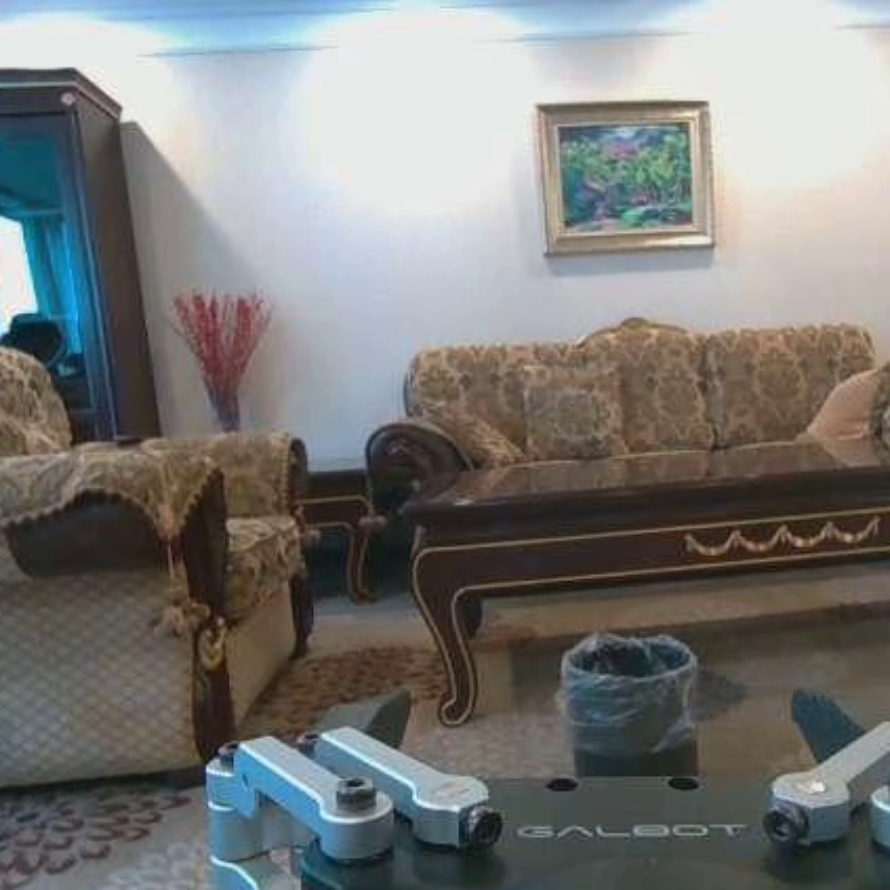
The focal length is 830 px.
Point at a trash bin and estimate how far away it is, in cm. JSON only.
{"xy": [625, 699], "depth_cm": 133.1}
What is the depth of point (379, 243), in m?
3.751
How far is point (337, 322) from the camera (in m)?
3.774
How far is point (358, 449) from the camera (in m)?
3.834
